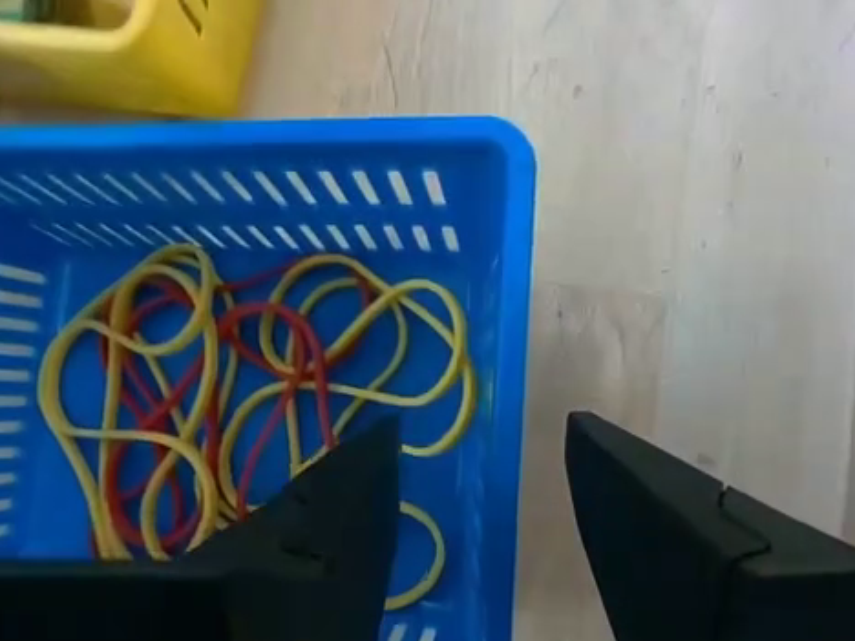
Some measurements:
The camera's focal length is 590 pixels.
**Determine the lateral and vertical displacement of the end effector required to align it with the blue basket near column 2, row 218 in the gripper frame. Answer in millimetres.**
left 126mm, up 30mm

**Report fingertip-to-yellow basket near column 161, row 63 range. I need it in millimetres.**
108mm

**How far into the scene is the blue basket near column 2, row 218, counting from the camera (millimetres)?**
157mm

